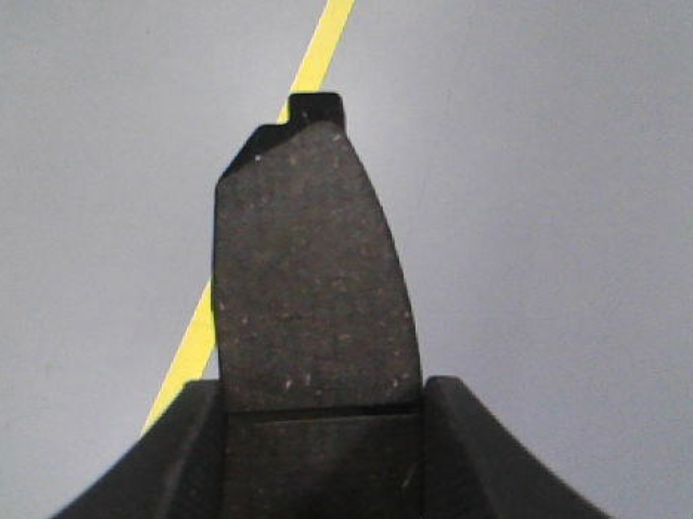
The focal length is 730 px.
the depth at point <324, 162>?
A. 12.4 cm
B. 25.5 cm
A

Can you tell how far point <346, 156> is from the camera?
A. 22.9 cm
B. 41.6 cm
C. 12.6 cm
C

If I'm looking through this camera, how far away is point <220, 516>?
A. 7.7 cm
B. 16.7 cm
A

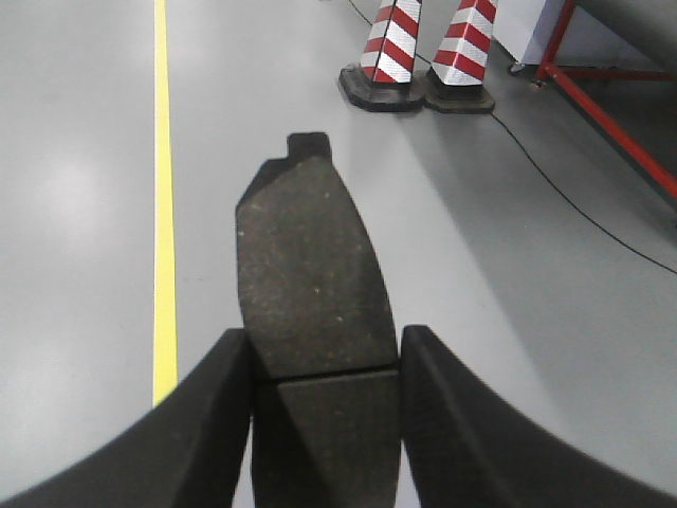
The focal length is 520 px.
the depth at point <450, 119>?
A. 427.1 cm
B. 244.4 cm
B

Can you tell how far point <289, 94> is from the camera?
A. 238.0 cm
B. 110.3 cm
A

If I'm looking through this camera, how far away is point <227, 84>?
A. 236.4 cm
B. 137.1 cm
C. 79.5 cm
A

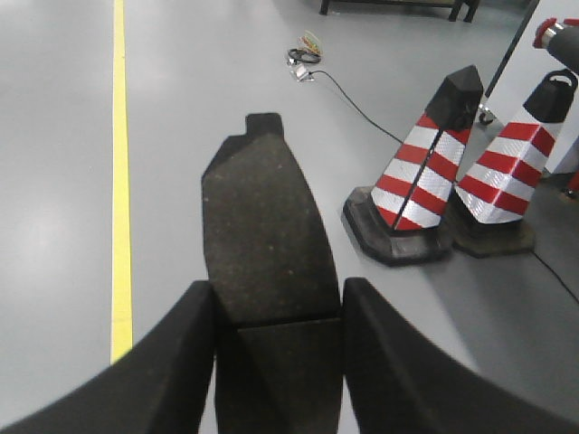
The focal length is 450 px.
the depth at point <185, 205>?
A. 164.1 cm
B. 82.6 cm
A

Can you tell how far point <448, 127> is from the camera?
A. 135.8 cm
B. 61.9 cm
A

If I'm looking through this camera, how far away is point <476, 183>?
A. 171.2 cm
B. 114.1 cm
A

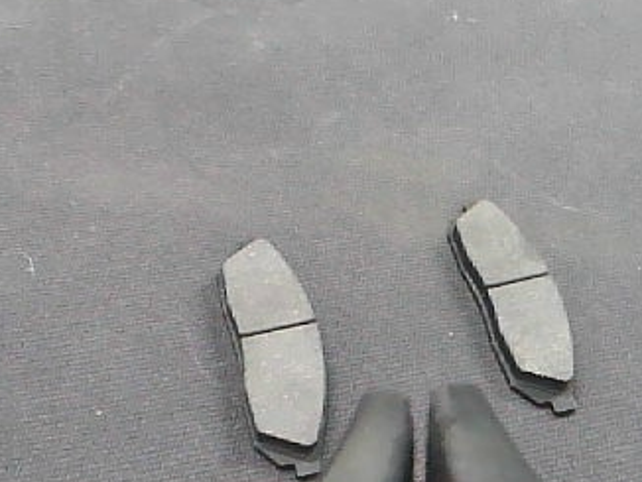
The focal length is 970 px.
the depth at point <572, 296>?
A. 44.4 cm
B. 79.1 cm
A

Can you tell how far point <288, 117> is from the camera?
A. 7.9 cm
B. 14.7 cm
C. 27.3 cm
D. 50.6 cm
D

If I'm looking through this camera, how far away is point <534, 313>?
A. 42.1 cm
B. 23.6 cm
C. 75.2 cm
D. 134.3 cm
A

